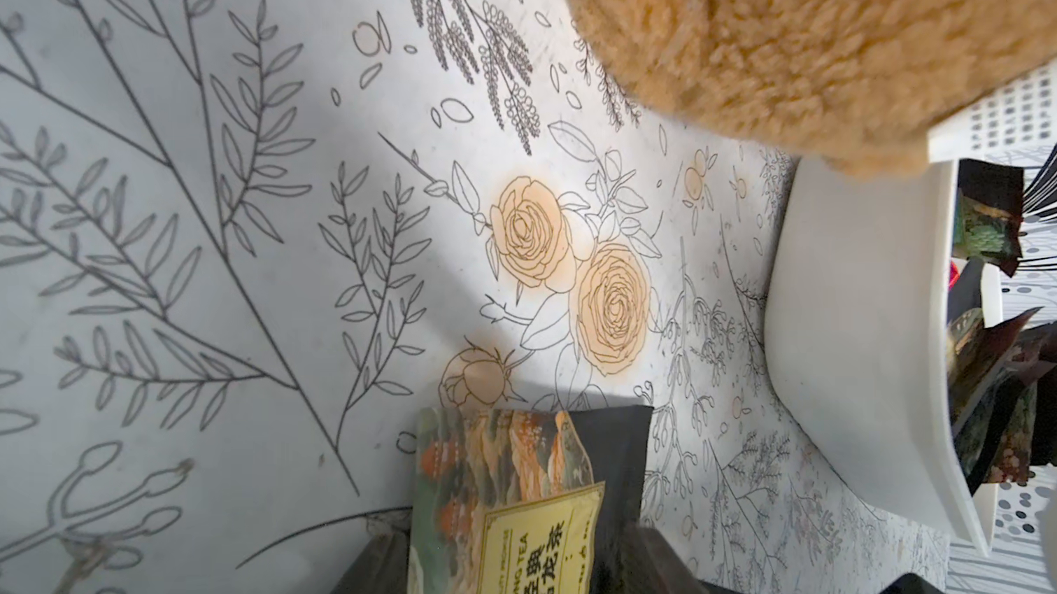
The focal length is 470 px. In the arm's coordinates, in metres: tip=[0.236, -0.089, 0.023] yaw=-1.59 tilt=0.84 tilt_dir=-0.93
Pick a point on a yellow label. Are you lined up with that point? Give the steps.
Yellow label: at (534, 534)
Going straight down, the gripper lands at: (475, 531)
Offset right in the picture ≈ 0.017 m
Offset up in the picture ≈ -0.006 m
Picture right, in the arm's axes = (cos(yaw), sin(yaw)) = (cos(-1.59), sin(-1.59)) = (-0.019, -1.000)
Picture up, in the arm's axes = (-sin(yaw), cos(yaw)) = (1.000, -0.019)
Move = offset right * picture right + offset up * picture up = 0.017 * (-0.019, -1.000) + (-0.006) * (1.000, -0.019) = (-0.006, -0.017) m
Target = tip + move = (0.236, -0.089) + (-0.006, -0.017) = (0.230, -0.106) m
Distance to move = sqrt((-0.006)^2 + (-0.017)^2) = 0.018 m
Lined up (within 0.02 m)? 0.018 < 0.02, so yes
